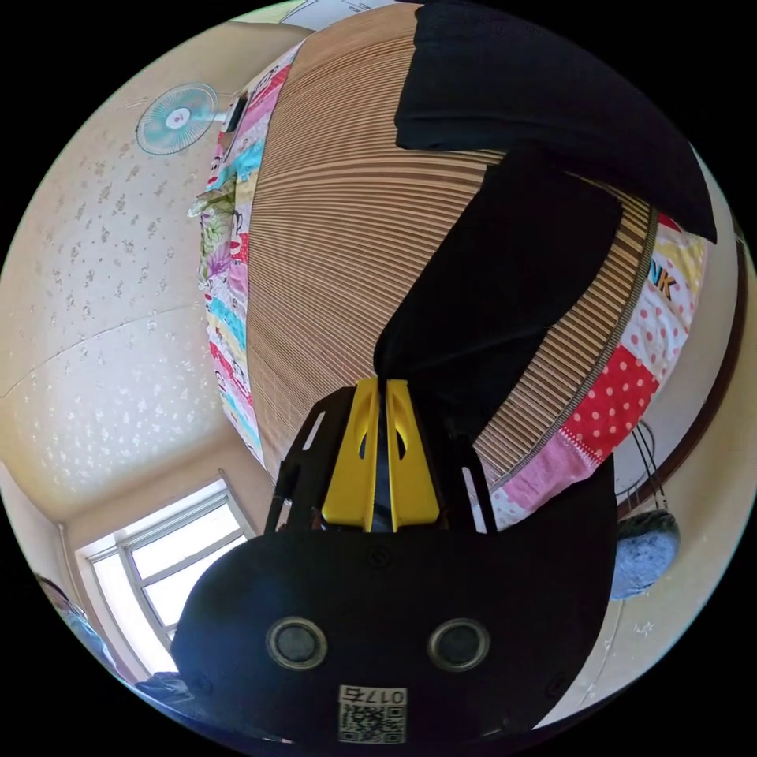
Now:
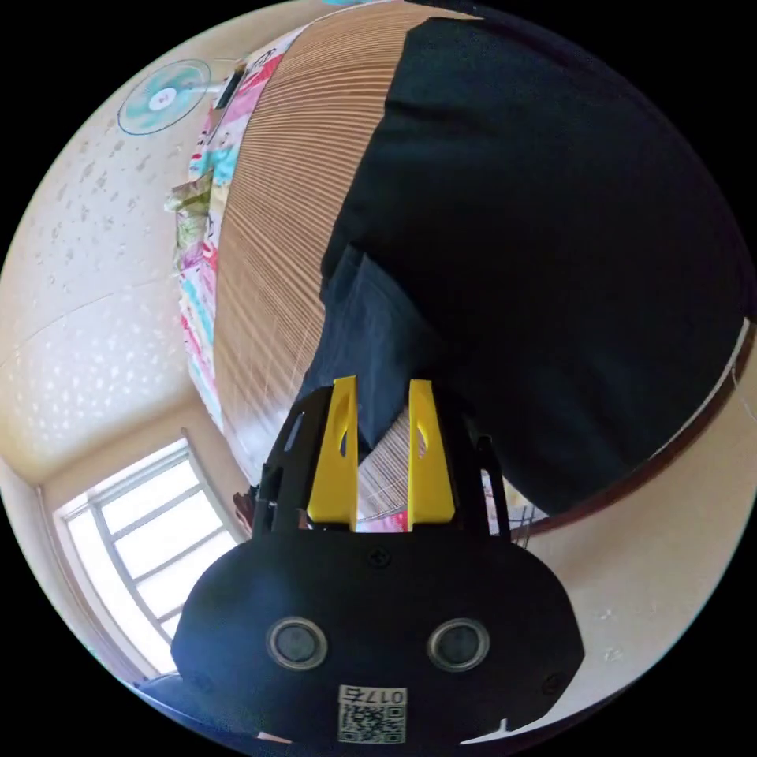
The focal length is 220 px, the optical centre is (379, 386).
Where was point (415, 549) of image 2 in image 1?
on the gripper
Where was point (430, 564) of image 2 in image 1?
on the gripper
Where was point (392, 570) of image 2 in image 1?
on the gripper
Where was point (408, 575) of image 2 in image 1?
on the gripper
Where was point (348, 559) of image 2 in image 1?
on the gripper
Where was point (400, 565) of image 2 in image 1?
on the gripper
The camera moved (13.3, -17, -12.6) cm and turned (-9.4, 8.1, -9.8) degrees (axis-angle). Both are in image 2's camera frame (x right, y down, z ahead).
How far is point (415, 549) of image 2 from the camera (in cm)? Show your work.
Match in image 1: it moves with the camera, so can't triangulate
Estimated depth ≈ 4.5 cm
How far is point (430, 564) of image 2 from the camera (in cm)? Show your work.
Match in image 1: it moves with the camera, so can't triangulate
Estimated depth ≈ 4.2 cm
